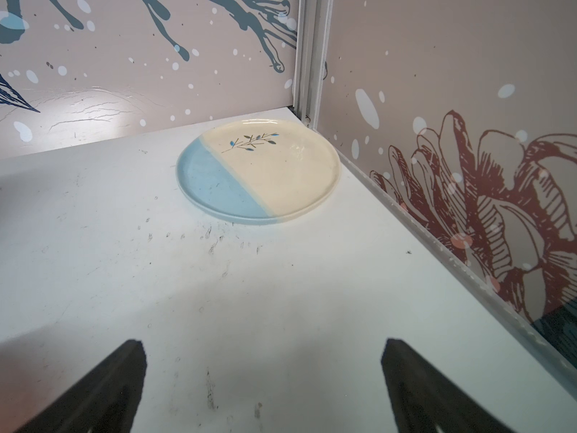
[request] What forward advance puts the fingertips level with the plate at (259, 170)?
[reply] 235 mm
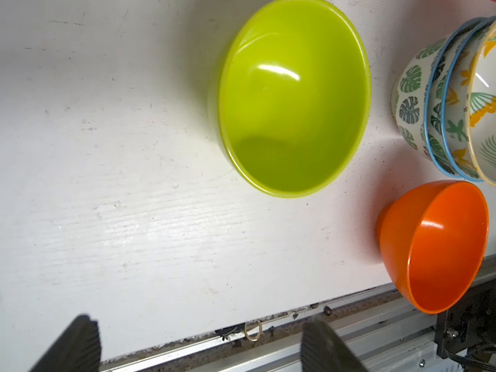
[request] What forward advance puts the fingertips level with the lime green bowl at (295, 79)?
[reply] 168 mm
